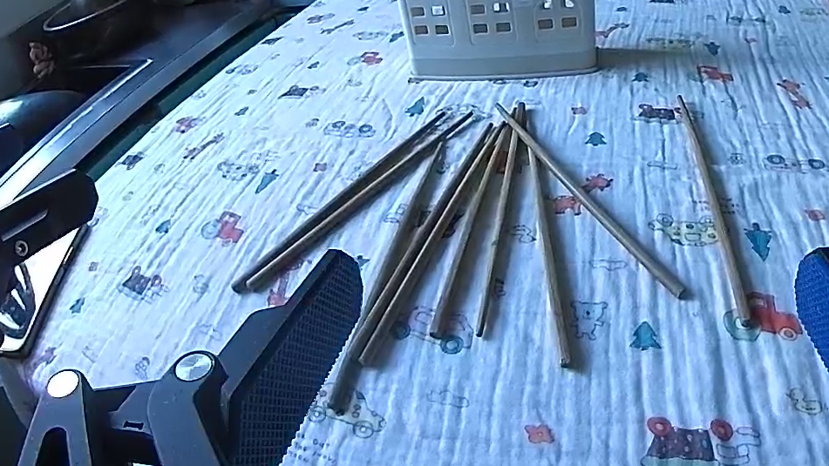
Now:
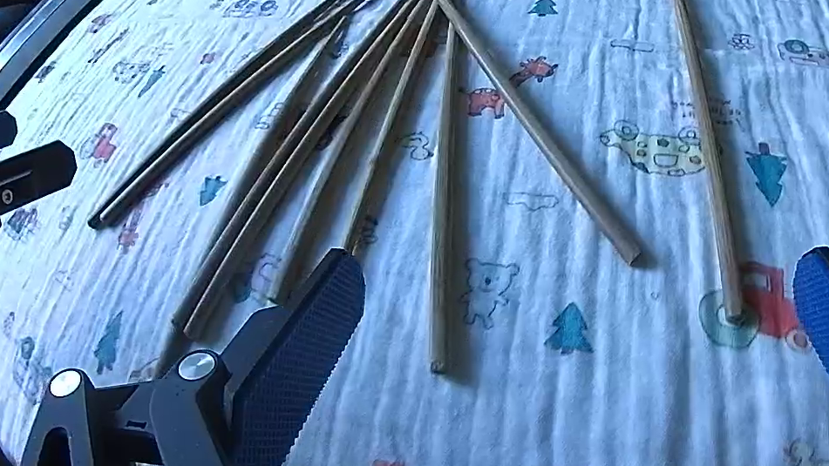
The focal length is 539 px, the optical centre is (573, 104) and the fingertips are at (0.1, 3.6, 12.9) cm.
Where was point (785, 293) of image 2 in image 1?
[778, 308]
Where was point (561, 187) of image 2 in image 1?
[627, 255]
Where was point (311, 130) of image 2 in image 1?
[438, 224]
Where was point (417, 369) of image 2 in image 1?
[548, 367]
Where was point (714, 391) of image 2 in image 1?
[738, 364]
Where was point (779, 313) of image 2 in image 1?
[774, 320]
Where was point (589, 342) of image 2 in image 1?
[658, 342]
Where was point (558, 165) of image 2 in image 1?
[623, 241]
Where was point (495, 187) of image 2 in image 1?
[583, 258]
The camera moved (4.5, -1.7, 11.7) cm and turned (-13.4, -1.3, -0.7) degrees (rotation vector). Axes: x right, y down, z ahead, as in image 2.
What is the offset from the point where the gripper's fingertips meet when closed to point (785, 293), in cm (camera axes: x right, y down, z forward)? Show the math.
In image 1: (778, 308)
Lens distortion: too large to triangulate
Depth ≈ 17.2 cm
Right of the camera ≈ 7.5 cm
Down from the camera ≈ 6.7 cm
Offset = (right, down, depth) − fingertips = (7.5, 6.7, 17.2) − (0.1, 3.6, 12.9) = (7.4, 3.1, 4.3) cm
Is that point where the fingertips would close? no
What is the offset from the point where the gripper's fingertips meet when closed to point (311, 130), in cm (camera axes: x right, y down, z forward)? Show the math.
In image 1: (438, 224)
Lens distortion: too large to triangulate
Depth ≈ 23.7 cm
Right of the camera ≈ -12.6 cm
Down from the camera ≈ 1.2 cm
Offset = (right, down, depth) − fingertips = (-12.6, 1.2, 23.7) − (0.1, 3.6, 12.9) = (-12.7, -2.4, 10.8) cm
Is that point where the fingertips would close? no
